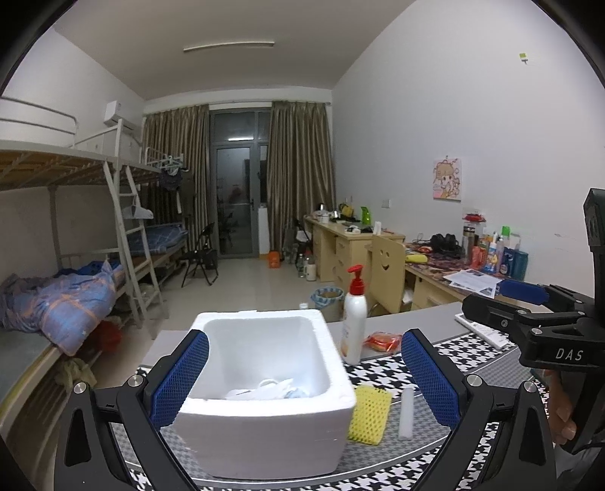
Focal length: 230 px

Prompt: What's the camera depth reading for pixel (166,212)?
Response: 3.34 metres.

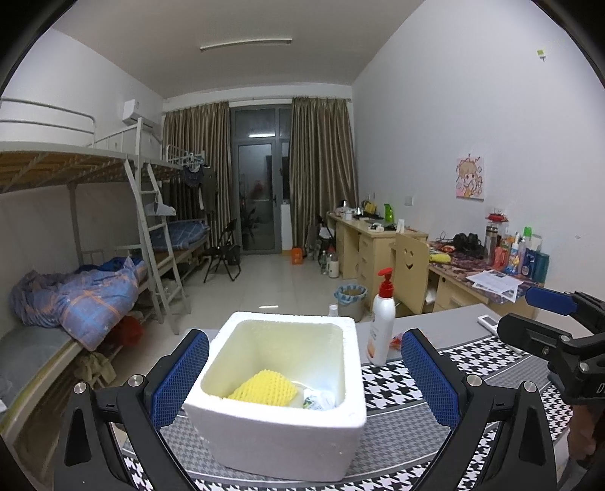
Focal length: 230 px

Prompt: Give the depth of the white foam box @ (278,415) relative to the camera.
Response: Around 0.16 metres.

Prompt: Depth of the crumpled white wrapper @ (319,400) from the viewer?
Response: 0.32 metres, roughly.

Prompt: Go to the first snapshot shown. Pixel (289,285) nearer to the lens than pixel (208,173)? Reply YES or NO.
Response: YES

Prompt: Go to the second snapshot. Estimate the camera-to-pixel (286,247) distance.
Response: Its depth is about 4.04 metres.

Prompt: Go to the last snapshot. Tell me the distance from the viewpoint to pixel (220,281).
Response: Maybe 2.87 metres.

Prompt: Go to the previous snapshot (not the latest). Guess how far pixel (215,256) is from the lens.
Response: Estimated at 3.42 metres.

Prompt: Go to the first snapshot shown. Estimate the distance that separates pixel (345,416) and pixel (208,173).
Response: Best guess: 3.96 metres.

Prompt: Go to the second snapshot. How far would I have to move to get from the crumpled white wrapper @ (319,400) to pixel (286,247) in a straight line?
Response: Close to 3.77 metres.

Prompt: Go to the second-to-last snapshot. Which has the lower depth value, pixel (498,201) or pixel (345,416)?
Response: The nearer one is pixel (345,416).

